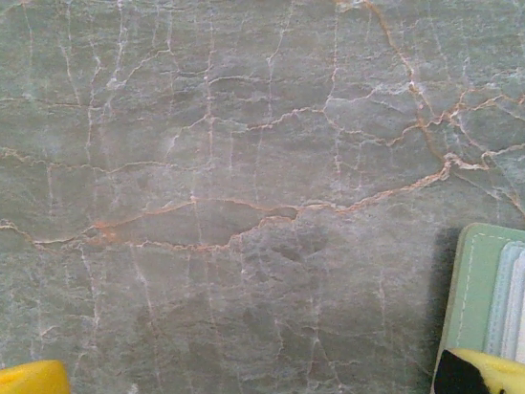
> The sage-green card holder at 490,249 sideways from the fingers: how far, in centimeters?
7.6cm to the right, roughly.
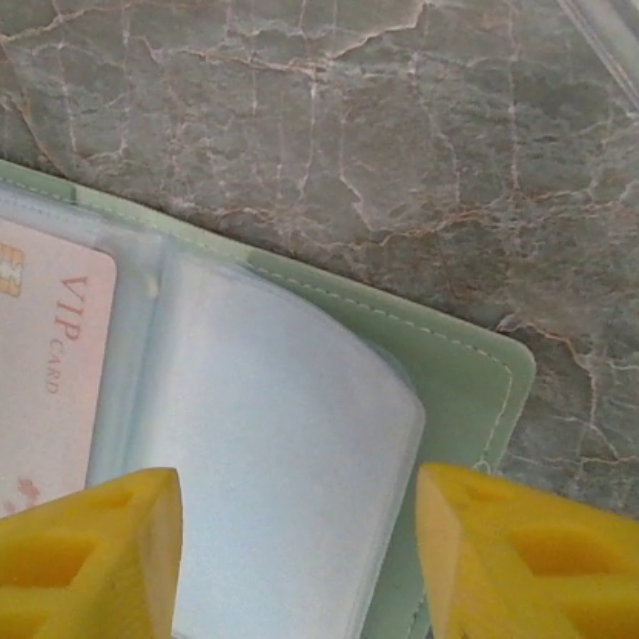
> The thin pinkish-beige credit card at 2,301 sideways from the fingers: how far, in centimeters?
6.7cm to the left, roughly.
